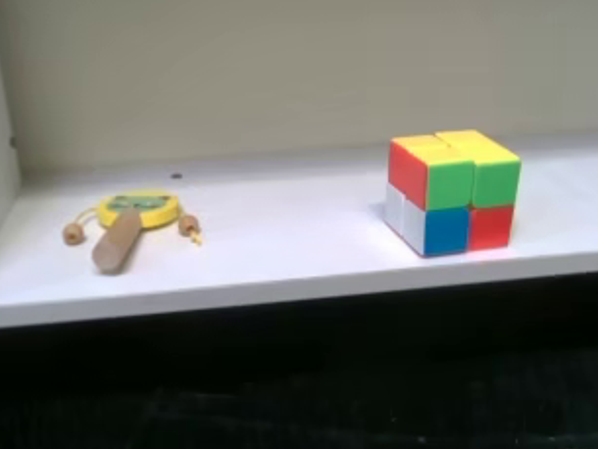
estimated depth of the spot at pixel (40, 414) ... 360 mm
camera depth of the spot at pixel (265, 279) ... 317 mm
camera range to the spot at pixel (404, 49) ... 486 mm
distance from camera to the spot at pixel (189, 83) ... 464 mm
